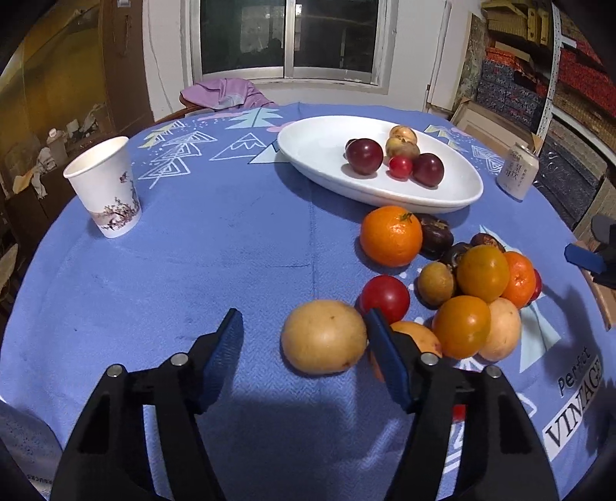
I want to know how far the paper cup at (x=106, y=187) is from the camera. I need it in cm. 14.5 cm
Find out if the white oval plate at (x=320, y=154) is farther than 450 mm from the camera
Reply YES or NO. NO
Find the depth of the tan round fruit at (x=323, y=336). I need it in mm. 104 mm
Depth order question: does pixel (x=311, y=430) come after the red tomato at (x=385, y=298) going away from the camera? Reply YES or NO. NO
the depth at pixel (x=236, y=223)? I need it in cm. 19.7 cm
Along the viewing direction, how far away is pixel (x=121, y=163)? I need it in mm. 150 mm
